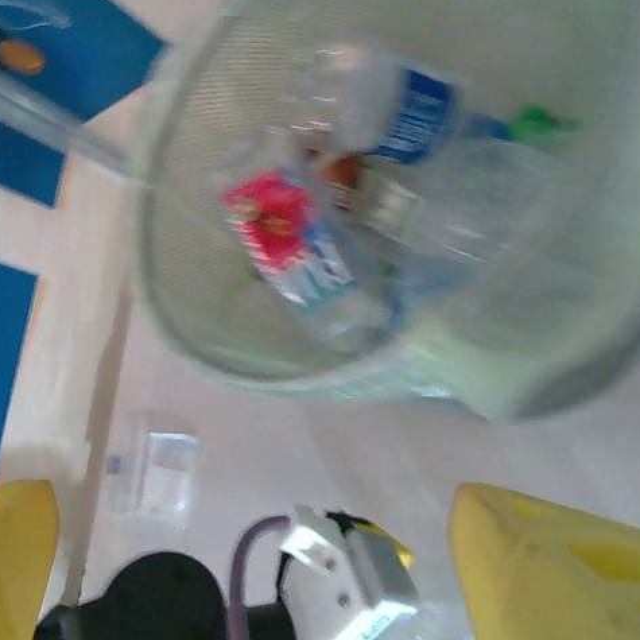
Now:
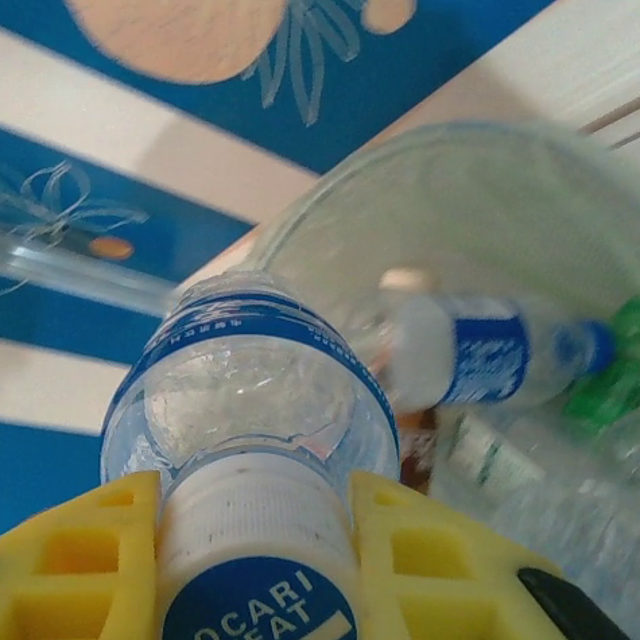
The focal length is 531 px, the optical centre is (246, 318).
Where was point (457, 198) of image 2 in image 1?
out of view
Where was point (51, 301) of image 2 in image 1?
out of view
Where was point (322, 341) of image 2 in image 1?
moved
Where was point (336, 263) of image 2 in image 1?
[300, 31]
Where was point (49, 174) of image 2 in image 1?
out of view
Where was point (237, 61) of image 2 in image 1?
out of view
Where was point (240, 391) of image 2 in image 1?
out of view
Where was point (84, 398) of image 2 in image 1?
out of view
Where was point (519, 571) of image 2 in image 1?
on the gripper
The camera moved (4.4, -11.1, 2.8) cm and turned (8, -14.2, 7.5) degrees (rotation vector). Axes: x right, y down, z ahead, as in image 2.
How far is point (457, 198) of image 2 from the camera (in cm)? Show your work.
Same point in image 1: out of view, so can't triangulate
Depth by eye: about 24.6 cm
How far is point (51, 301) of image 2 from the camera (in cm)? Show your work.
Same point in image 1: out of view, so can't triangulate
Depth by eye: about 79.7 cm
